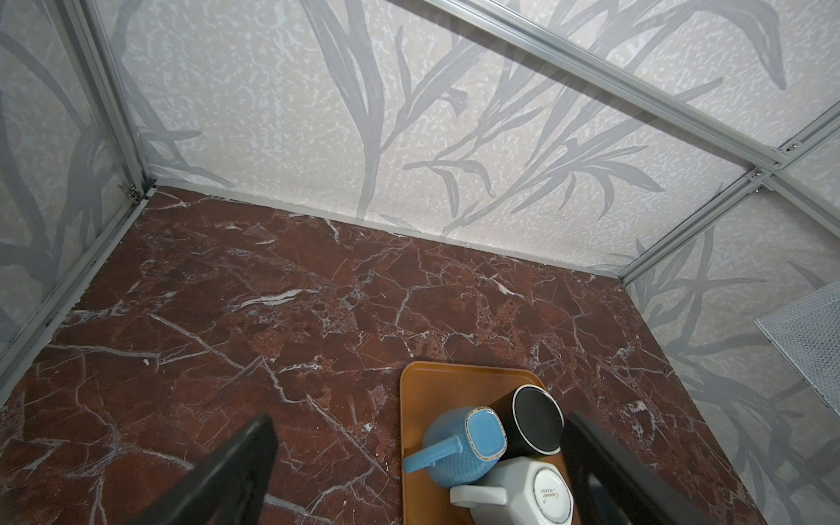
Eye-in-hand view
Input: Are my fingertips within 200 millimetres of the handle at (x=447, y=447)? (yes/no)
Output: No
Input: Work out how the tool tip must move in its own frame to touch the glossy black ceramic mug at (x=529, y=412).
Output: Right by 149 millimetres, down by 251 millimetres and forward by 199 millimetres
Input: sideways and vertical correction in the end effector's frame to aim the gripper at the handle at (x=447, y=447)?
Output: Right by 36 millimetres and down by 237 millimetres
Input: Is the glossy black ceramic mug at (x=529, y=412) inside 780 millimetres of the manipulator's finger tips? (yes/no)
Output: Yes
